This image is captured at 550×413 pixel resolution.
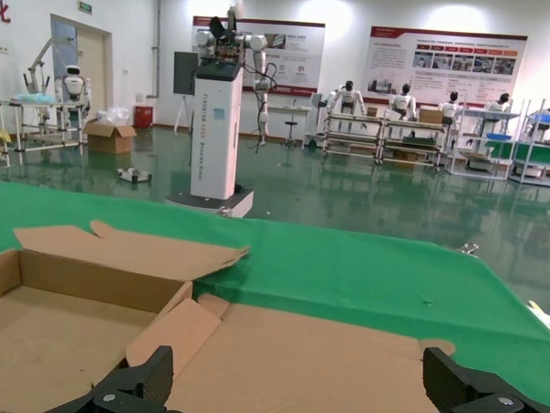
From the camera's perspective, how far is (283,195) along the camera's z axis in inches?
154.63

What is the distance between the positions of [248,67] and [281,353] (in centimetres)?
260.5

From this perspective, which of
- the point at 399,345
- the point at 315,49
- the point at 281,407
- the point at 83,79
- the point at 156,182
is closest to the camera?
the point at 281,407

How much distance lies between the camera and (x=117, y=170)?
13.949 feet

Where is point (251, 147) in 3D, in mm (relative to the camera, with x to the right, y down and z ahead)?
(-415, -1032, 6232)

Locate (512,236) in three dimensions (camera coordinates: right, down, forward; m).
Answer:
(2.229, 0.283, 3.352)

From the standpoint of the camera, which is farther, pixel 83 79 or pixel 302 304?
pixel 83 79

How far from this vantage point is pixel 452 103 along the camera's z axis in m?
5.849

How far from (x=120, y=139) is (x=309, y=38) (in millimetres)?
3705

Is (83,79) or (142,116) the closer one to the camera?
(83,79)

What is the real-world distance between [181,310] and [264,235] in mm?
355

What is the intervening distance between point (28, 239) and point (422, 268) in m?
0.657

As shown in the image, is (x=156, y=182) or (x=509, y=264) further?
(x=156, y=182)

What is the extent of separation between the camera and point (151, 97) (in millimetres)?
7117

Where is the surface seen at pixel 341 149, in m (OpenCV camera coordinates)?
(1.173, -1.015, 6.333)

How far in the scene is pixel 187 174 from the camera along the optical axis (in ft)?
14.266

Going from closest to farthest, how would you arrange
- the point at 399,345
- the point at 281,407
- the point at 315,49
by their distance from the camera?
the point at 281,407
the point at 399,345
the point at 315,49

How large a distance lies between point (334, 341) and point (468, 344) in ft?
0.588

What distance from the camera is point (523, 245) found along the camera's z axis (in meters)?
3.157

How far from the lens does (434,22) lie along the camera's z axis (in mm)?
6026

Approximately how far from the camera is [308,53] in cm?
645.8

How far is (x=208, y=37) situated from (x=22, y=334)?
2542 millimetres

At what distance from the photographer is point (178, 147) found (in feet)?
19.259
